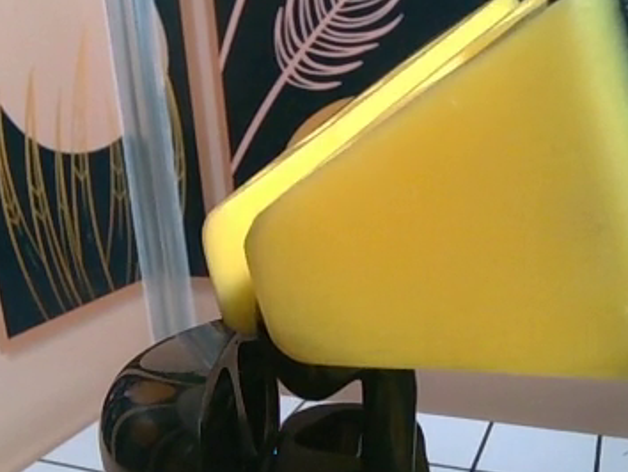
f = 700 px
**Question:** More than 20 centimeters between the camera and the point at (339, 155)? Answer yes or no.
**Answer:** no

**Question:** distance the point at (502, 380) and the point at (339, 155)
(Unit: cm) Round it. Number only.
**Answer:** 72

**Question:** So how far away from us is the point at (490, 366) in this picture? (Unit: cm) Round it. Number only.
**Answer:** 6

